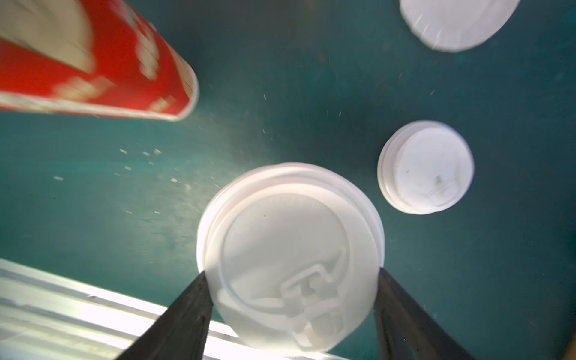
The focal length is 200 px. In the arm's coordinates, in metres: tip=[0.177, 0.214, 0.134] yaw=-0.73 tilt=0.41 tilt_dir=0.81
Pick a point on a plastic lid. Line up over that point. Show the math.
Plastic lid: at (281, 231)
Going straight down, the gripper lands at: (288, 287)
Gap right in the picture ≈ -0.003 m
Gap up in the picture ≈ 0.028 m
Picture right, in the arm's axes = (cos(yaw), sin(yaw)) = (cos(-0.73), sin(-0.73)) = (0.745, -0.667)
Picture up, in the arm's axes = (-sin(yaw), cos(yaw)) = (0.667, 0.745)
Move = gap right · picture right + gap up · picture up = -0.003 · (0.745, -0.667) + 0.028 · (0.667, 0.745) = (0.016, 0.023) m
Target = tip + move = (0.177, 0.214) + (0.016, 0.023) = (0.193, 0.237) m
Length of the move = √(0.016² + 0.023²) = 0.028 m
Lined up to begin with (within 0.02 m)? 0.028 ≥ 0.02, so no
